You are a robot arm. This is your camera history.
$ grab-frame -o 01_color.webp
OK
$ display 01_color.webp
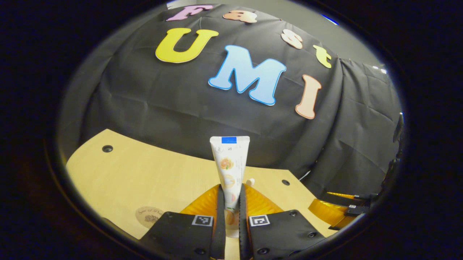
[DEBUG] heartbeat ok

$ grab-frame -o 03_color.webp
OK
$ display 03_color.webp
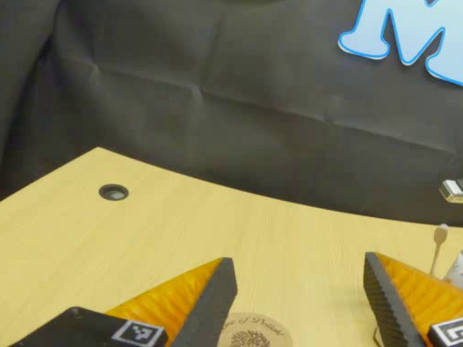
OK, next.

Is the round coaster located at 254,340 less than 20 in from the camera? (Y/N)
Y
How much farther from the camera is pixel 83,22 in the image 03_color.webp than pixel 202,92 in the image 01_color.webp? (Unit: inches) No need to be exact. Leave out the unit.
6
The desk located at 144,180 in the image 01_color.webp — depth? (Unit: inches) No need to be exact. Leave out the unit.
11
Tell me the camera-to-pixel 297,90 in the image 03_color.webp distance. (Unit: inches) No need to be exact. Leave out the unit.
28
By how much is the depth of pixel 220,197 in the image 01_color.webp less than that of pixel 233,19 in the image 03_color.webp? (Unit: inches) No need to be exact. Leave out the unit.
23
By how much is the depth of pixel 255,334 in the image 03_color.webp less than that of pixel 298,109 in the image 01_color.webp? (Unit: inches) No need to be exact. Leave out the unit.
17
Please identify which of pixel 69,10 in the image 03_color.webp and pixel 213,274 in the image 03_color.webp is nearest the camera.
pixel 213,274 in the image 03_color.webp
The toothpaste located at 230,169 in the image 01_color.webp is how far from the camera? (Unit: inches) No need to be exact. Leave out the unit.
4
